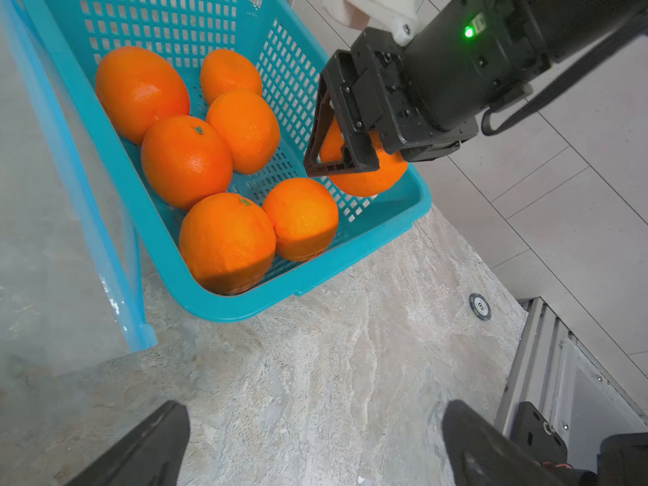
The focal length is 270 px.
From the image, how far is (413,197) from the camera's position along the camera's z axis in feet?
0.951

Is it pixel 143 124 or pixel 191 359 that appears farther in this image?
pixel 143 124

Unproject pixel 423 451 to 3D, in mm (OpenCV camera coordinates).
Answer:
(98, 193, 265)

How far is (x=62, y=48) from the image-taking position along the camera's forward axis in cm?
17.1

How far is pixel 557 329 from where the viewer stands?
1.529 ft

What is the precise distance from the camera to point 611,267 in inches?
16.20

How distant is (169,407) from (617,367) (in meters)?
0.673

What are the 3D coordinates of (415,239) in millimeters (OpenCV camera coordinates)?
(139, -3, 415)

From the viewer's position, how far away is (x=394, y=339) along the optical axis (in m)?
0.314

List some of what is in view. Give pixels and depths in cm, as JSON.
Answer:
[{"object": "table", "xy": [338, 357], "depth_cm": 27.4}]

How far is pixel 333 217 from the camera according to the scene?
0.257m

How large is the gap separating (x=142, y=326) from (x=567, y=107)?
52.7cm

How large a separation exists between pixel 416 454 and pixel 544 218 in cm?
39.0

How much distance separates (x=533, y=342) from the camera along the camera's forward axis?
16.79 inches

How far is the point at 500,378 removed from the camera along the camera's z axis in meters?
0.358

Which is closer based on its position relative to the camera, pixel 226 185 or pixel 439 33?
pixel 439 33

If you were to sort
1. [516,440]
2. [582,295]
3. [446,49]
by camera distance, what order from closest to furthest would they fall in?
[446,49] < [516,440] < [582,295]

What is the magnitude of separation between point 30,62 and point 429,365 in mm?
405
